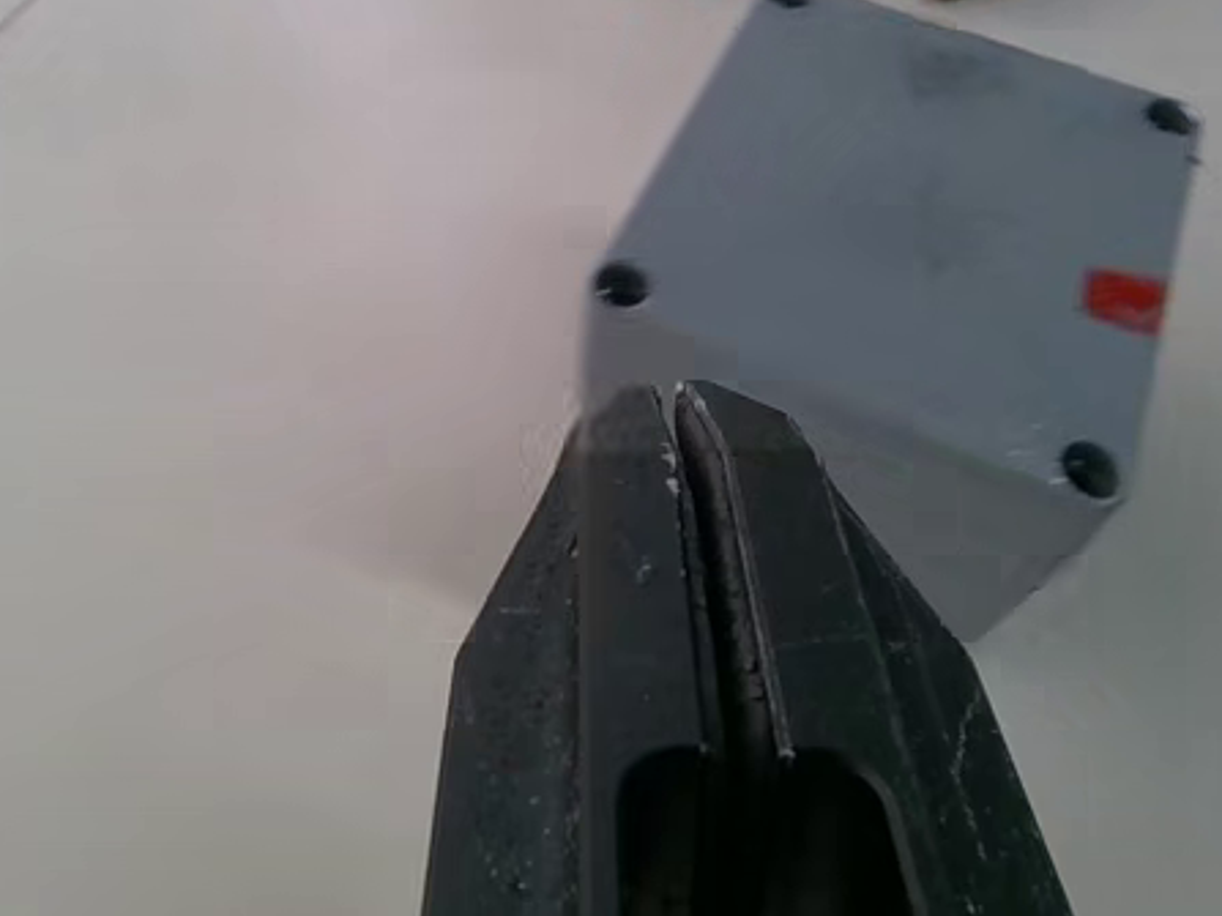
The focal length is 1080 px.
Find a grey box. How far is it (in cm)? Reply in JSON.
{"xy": [906, 225], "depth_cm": 14.0}
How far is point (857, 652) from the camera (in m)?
0.062
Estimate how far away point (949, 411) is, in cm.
12.4
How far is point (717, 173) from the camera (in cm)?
14.5
